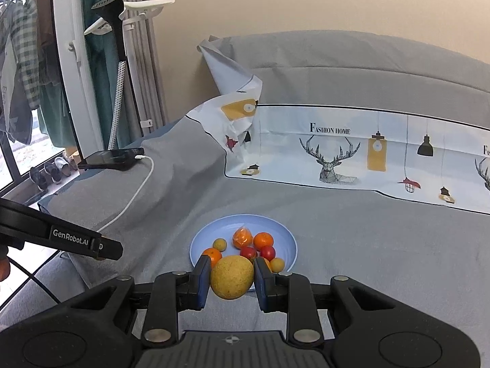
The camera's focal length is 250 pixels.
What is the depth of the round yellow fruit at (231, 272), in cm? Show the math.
Real size ≈ 2.3 cm
Opposite edges: (231, 255), (231, 299)
Apparent size = 299 − 255 = 44 px
Depth = focal length × real size / apparent size = 250 × 2.3 / 44 = 13.1 cm
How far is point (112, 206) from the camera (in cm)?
40.0
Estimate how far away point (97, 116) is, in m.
0.97
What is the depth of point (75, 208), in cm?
36.0
